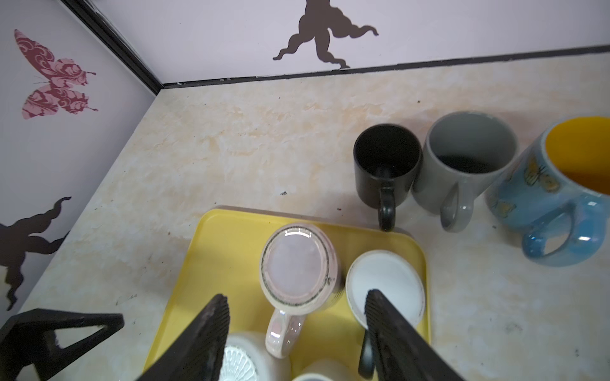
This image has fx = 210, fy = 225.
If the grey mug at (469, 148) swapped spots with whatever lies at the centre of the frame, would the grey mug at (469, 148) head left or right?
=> left
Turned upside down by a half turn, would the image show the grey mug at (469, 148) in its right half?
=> no
